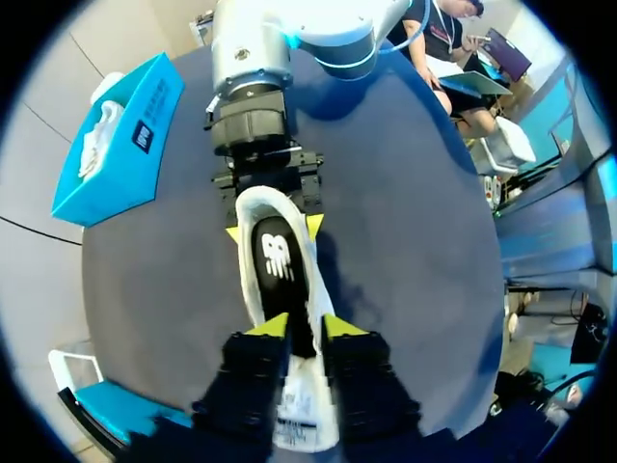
The black insole seen at [277, 256] is how far from the camera, in inches? Tell me briefly.
Its depth is about 9.3 in.
For this photo, is pixel [247, 86] or pixel [283, 224] closer to the camera? Tell me briefly.
That's pixel [247, 86].
How far does the camera sit from pixel [308, 62], in inches? Tell me briefly.
Around 14.4 in.
How far away from the viewer does pixel [434, 110] sit, in inches? Tell me briefly.
Depth: 13.0 in.
I want to know how far pixel [215, 124] is from the camera. Measure in inches. Tell me briefly.
Estimated at 5.6 in.
Roughly how far is the black insole seen at [277, 256] from pixel [283, 224] in the actual scene, in inches? Tell me briefly.
About 1.5 in.
